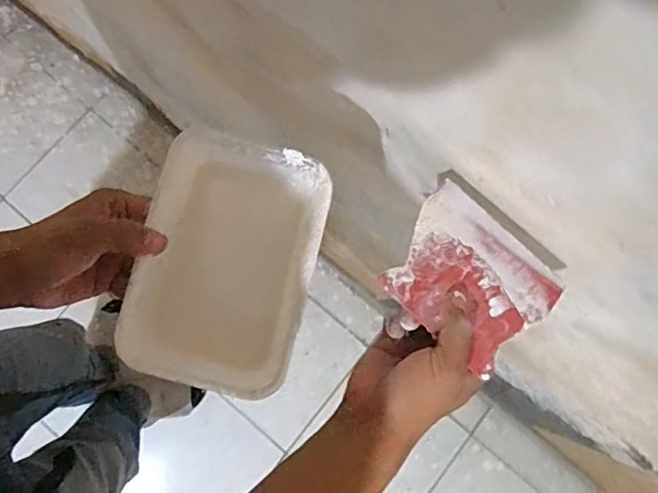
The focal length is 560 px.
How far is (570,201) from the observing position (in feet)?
1.329

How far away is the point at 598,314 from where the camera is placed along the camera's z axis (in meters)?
0.531

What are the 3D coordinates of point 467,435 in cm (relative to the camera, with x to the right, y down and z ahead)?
(30.1, 41.6, 131.9)

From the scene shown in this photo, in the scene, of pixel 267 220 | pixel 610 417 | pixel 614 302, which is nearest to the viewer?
pixel 267 220

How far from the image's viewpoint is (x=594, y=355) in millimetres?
638

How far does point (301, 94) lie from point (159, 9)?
0.263m

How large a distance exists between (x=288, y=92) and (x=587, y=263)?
1.058ft

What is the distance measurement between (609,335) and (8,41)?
4.609 ft

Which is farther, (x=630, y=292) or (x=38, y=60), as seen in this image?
(x=38, y=60)

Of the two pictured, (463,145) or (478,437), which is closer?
(463,145)

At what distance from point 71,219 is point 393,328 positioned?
25.0 centimetres

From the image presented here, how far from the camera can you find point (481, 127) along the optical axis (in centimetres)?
39.0

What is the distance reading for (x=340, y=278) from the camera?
4.326 ft

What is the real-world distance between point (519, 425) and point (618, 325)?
2.902 feet

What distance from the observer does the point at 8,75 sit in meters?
1.276

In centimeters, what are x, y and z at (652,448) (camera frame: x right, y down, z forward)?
(40.8, 25.3, 77.7)

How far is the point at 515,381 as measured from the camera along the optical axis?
3.250ft

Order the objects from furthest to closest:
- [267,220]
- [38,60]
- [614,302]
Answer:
[38,60], [614,302], [267,220]

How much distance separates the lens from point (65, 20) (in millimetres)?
1086

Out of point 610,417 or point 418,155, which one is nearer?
point 418,155

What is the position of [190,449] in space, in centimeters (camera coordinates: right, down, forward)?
(-32.2, 46.2, 130.8)

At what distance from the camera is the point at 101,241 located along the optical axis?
1.210ft

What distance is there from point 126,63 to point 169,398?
0.697 m
